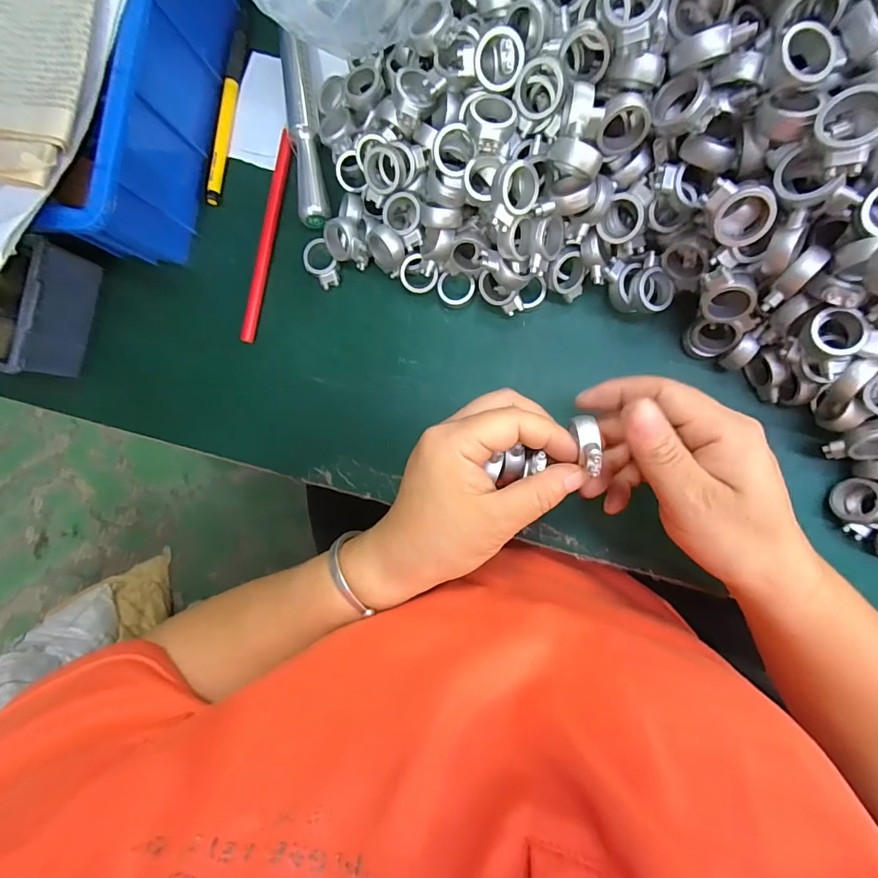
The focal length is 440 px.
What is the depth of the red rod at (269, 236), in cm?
32.1
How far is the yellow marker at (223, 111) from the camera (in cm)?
32.5
